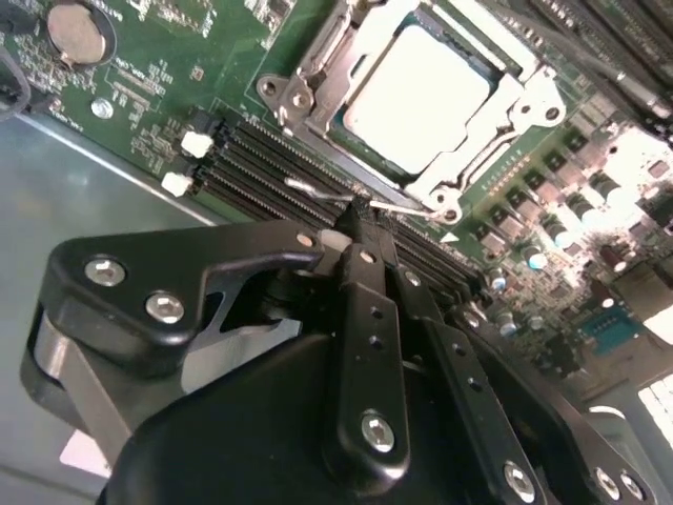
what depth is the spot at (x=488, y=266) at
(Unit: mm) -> 202 millimeters
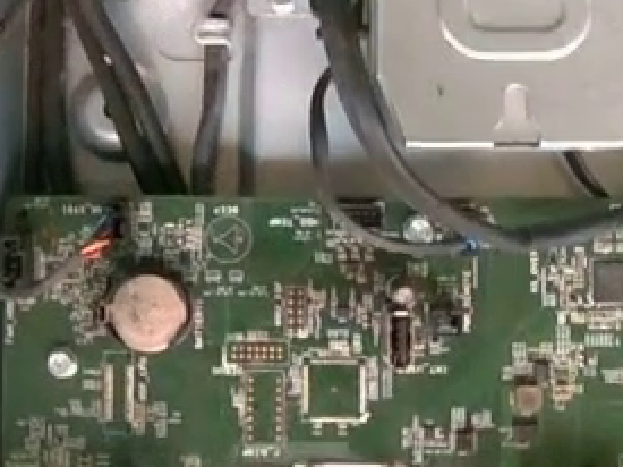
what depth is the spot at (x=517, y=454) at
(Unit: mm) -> 242 millimeters
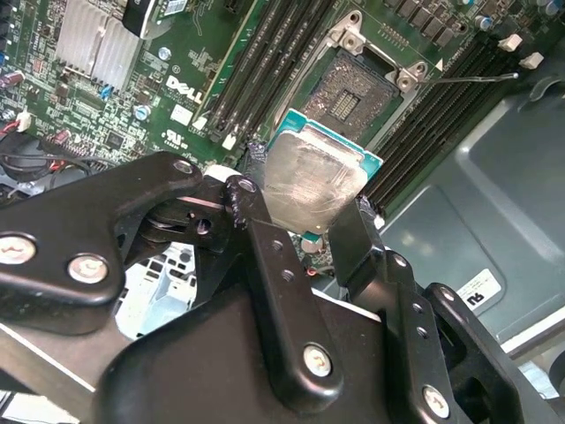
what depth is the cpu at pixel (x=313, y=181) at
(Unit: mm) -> 144 millimeters
